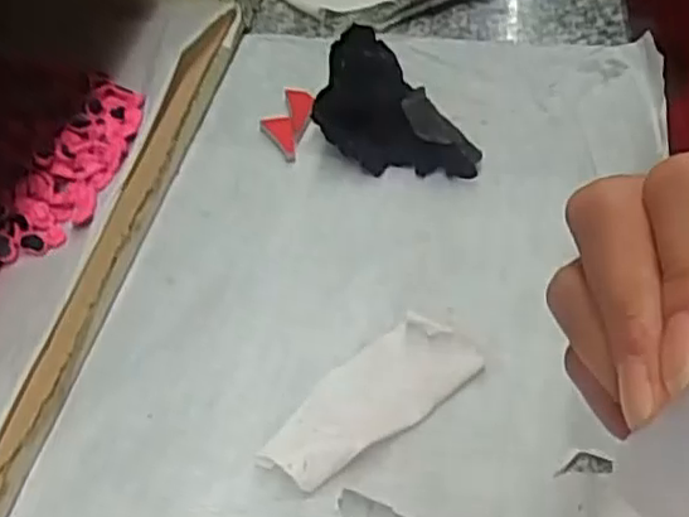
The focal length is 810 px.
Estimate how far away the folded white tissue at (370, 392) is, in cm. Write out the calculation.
Endpoints: (265, 467), (451, 328)
True size ≈ 8.6 cm
Apparent size = √((451 - 265)² + (467 - 328)²) = 232 px
Depth = focal length · true size / apparent size = 810 · 8.6 / 232 = 30.0 cm
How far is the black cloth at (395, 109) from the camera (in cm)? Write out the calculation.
Endpoints: (343, 32), (471, 179)
True size ≈ 9.6 cm
Apparent size = √((471 - 343)² + (179 - 32)²) = 195 px
Depth = focal length · true size / apparent size = 810 · 9.6 / 195 = 39.9 cm
